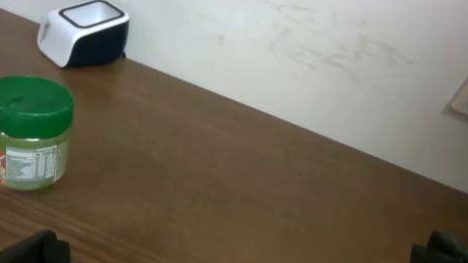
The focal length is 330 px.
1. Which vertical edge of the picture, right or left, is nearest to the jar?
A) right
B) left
B
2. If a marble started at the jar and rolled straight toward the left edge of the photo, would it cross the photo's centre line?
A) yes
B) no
B
